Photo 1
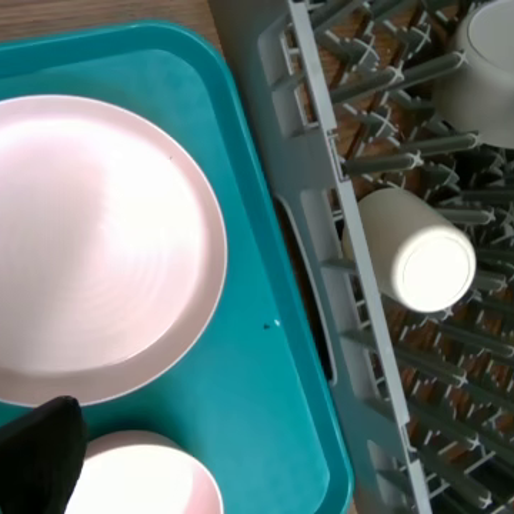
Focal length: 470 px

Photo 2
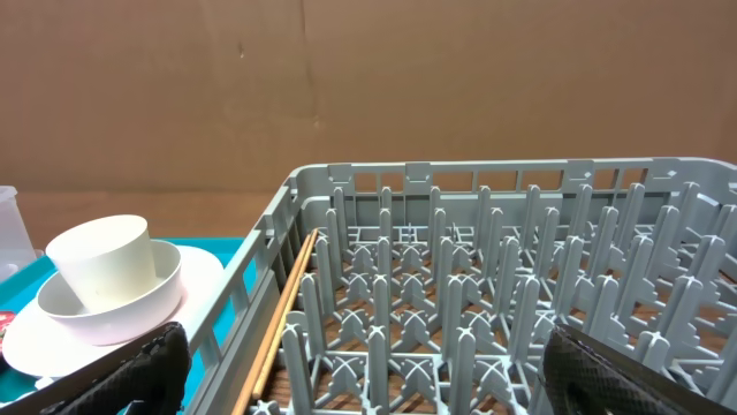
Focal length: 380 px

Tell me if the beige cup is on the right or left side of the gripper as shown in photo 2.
Left.
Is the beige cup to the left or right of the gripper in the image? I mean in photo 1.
Right.
